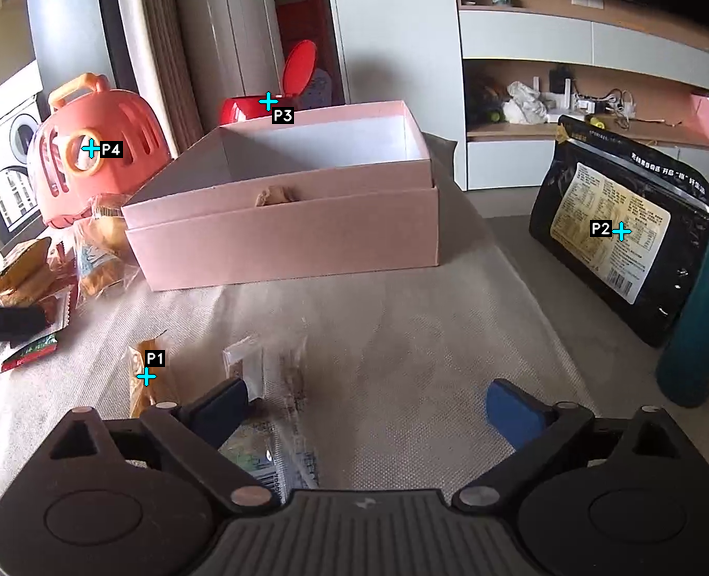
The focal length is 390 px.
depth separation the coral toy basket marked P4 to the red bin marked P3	609mm
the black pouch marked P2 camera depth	308mm
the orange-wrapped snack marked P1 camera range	161mm
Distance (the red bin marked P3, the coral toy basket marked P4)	706mm
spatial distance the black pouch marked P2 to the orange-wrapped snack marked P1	399mm
